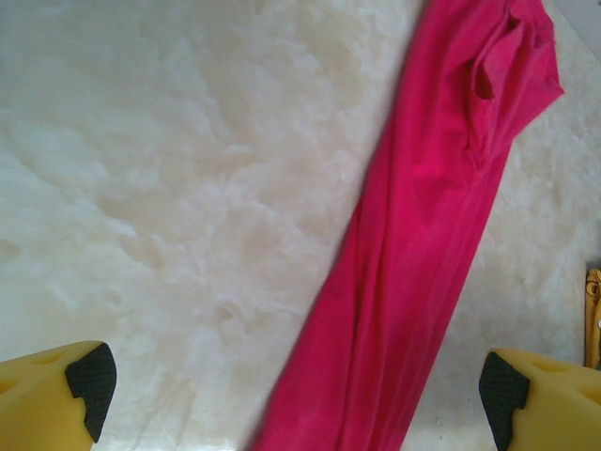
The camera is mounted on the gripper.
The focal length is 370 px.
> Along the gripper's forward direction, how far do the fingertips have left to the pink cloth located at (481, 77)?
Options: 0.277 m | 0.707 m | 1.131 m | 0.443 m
0.277 m
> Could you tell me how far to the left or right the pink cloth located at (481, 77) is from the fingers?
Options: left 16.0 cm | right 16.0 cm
right 16.0 cm
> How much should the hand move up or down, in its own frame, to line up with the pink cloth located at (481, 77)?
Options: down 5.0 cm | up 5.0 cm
up 5.0 cm
